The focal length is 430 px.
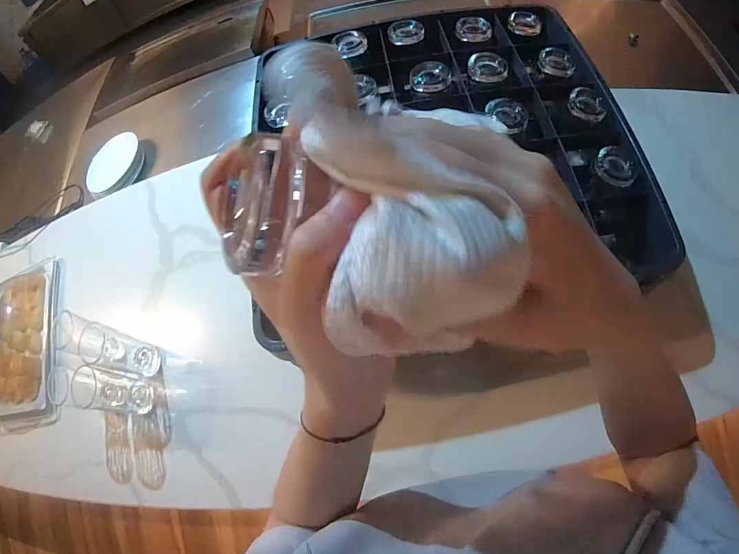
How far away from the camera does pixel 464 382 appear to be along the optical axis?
501mm

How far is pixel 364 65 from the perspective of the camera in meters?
0.60

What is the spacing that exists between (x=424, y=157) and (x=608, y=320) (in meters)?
0.11

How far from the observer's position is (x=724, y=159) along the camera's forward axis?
552 millimetres

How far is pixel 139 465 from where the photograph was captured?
1.846 feet

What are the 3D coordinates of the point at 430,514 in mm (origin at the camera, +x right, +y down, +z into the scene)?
(46, 200, 315)

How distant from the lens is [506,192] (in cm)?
12.3

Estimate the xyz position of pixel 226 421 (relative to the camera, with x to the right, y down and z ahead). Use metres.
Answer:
(-0.209, 0.202, 0.558)

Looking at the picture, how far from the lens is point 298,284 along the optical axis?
0.450 feet

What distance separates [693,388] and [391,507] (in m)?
0.45

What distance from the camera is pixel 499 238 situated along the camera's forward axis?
0.11m

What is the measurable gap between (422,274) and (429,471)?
0.44 metres

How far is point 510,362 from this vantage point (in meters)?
0.48

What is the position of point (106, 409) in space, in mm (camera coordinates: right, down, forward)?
(-469, 218, 612)

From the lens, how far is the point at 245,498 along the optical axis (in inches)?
20.79
